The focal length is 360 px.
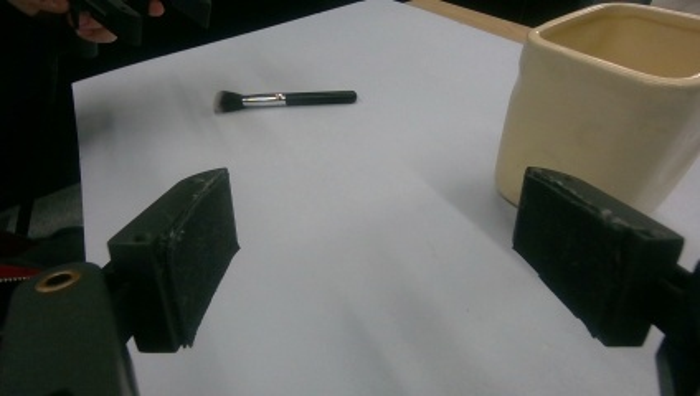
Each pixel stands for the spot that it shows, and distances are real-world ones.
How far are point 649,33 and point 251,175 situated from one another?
0.925 feet

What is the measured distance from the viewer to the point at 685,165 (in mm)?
195

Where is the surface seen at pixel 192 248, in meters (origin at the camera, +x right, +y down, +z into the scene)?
(-0.034, 0.011, 0.078)

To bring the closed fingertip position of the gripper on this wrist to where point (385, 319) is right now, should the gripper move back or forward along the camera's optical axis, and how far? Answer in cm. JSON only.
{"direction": "forward", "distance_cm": 8.5}

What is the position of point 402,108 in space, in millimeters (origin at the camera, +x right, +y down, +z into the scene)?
(52, -89, 358)

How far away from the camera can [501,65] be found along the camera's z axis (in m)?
0.406

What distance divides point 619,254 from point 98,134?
0.453 m

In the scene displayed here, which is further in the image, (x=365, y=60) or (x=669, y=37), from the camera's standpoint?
(x=365, y=60)

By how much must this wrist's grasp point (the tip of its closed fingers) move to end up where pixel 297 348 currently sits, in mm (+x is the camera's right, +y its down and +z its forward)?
(-36, 74, 78)

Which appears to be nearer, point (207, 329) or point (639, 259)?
point (639, 259)

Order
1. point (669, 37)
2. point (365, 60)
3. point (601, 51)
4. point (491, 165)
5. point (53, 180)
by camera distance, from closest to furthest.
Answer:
point (669, 37) < point (601, 51) < point (491, 165) < point (365, 60) < point (53, 180)

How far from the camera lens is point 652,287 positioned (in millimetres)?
67

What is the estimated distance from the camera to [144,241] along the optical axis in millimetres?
67

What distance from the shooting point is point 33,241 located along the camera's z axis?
1.153ft

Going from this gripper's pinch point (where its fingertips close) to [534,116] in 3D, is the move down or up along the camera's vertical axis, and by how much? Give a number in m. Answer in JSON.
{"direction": "up", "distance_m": 0.051}

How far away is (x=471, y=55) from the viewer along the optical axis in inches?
16.92

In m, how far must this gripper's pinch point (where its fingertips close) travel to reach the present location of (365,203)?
0.153

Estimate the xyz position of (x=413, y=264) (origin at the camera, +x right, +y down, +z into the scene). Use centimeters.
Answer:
(3.9, 4.1, 22.1)

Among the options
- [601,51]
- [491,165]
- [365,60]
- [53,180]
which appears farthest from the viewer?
[53,180]

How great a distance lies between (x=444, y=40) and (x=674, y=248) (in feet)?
1.523

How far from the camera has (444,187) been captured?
0.269 m

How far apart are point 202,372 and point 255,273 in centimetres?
6.3

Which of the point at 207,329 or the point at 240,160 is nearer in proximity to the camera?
the point at 207,329

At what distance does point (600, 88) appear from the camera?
160 mm

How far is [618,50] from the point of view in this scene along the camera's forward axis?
21.7cm

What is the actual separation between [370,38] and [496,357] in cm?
43.9

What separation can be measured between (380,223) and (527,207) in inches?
6.26
